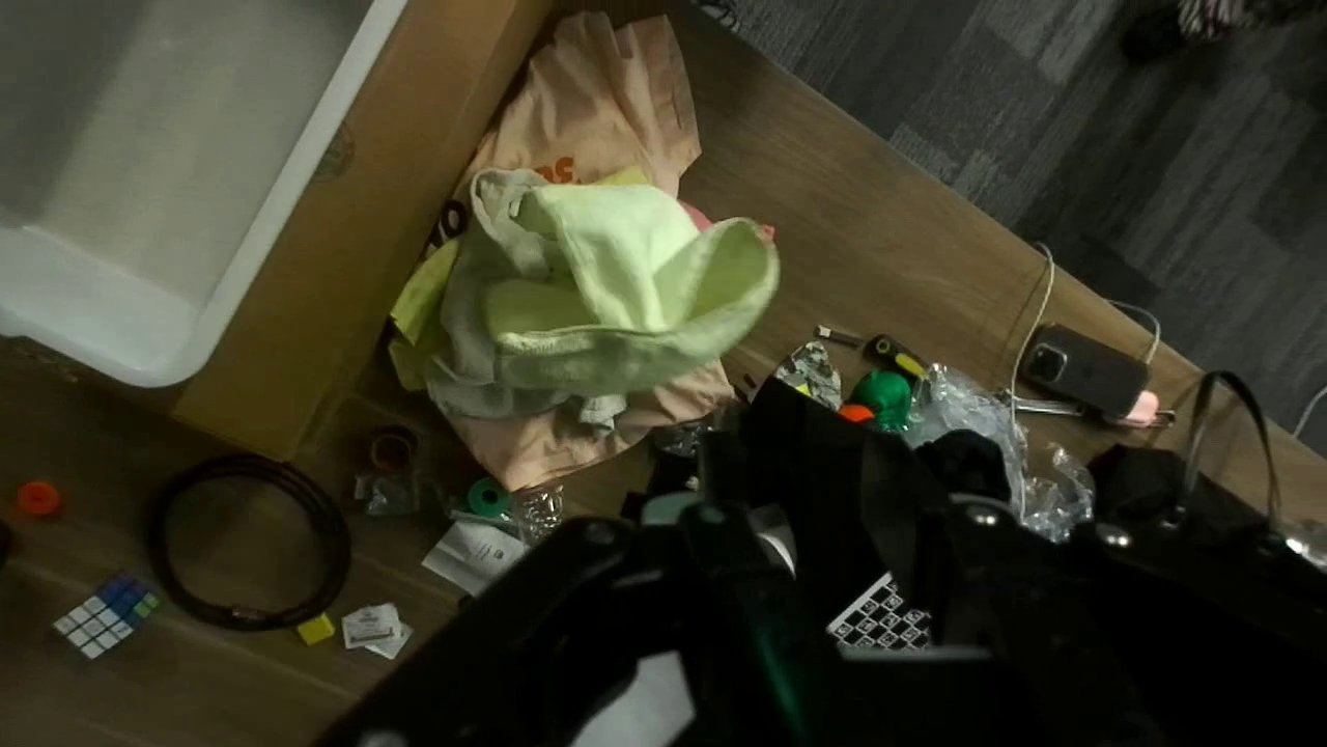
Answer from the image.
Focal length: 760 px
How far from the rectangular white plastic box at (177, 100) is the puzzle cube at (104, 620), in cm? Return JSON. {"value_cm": 60.1}
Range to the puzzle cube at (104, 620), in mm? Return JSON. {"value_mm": 812}
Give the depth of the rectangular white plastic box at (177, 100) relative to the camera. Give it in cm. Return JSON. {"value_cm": 51.4}
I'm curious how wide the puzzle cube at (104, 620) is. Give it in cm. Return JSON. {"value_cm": 5.6}
